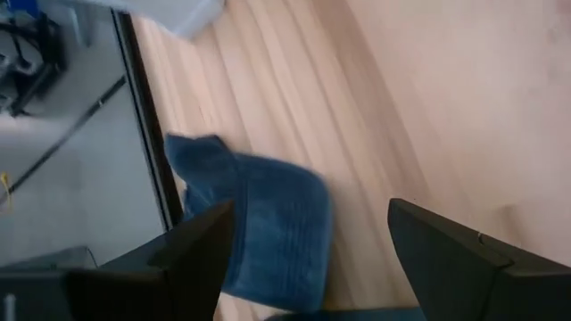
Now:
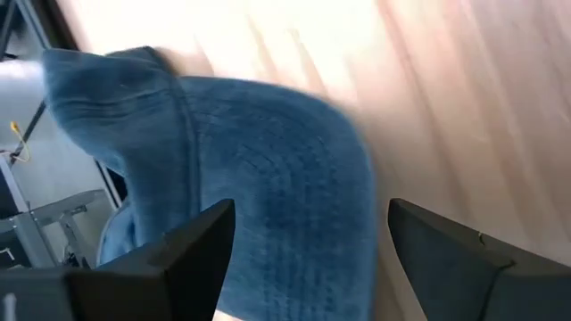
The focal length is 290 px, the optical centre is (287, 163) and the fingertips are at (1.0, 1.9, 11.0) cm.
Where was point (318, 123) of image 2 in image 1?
[307, 182]
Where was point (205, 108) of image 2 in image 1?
[250, 168]
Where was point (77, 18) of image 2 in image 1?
[162, 105]
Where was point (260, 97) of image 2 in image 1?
[279, 168]
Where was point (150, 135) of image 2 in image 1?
[222, 180]
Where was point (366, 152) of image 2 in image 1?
[329, 200]
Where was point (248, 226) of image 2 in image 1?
[272, 224]
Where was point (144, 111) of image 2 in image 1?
[218, 167]
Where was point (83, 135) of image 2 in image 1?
[193, 176]
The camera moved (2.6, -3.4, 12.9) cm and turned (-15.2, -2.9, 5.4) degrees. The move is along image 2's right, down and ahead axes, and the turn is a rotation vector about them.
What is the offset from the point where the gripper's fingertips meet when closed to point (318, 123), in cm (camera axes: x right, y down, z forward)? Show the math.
Match in image 1: (307, 182)
Lens distortion: too large to triangulate
Estimated depth ≈ 11.7 cm
Right of the camera = (x − centre x) × depth / focal length = (318 − 287) × 11.7 / 290 = 1.3 cm
Down from the camera = (y − centre y) × depth / focal length = (123 − 163) × 11.7 / 290 = -1.6 cm
From the fingertips = (right, down, depth) − fingertips = (1.3, -1.6, 11.7) − (1.0, 1.9, 11.0) = (0.3, -3.5, 0.7) cm
Between the fingers? no
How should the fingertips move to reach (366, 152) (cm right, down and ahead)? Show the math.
Match in image 1: (329, 200)
Lens distortion: small
Without the rotation = (329, 200) rotated by (15.2, 2.9, -5.4) degrees = (344, 118)
Parallax in y = 118 − 152 = -34 px
Pixels from centre = 118 − 163 = -45 px
Depth = (focal length × move down − pixels from centre × move ahead) / parallax = (290 × (-3.4) − (-45) × 12.9) / (-34) = (-986 − (-580.5)) / (-34) = -405.5 / (-34) = 11.9 cm
Right of the camera = (x − centre x) × depth / focal length = (366 − 287) × 11.9 / 290 = 3.2 cm
Down from the camera = (y − centre y) × depth / focal length = (152 − 163) × 11.9 / 290 = -0.5 cm
From the fingertips = (right, down, depth) − fingertips = (3.2, -0.5, 11.9) − (1.0, 1.9, 11.0) = (2.2, -2.4, 0.9) cm
Between the fingers? no
